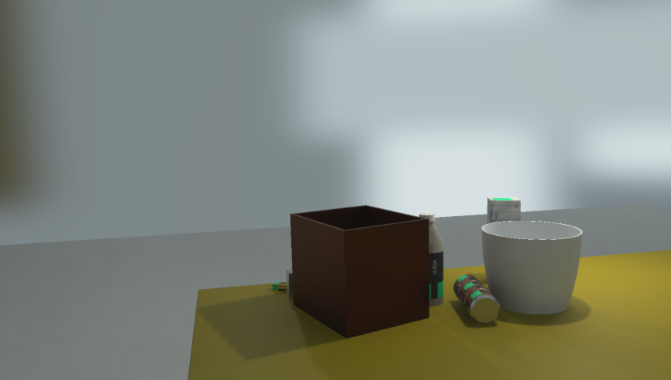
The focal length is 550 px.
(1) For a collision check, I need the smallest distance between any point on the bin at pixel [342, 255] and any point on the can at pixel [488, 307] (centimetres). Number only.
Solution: 6
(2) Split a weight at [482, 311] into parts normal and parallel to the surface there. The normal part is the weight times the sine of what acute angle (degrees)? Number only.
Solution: 0
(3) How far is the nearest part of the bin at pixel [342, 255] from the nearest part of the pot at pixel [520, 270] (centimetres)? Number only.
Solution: 13
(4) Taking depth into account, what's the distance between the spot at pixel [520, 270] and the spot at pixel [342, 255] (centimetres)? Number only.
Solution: 33
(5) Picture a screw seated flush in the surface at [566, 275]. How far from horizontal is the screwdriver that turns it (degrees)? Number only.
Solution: 8
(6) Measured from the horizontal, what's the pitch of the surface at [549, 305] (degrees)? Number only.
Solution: 76
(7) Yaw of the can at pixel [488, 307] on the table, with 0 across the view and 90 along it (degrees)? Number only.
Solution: 89
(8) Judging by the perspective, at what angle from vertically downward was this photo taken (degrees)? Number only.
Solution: 83
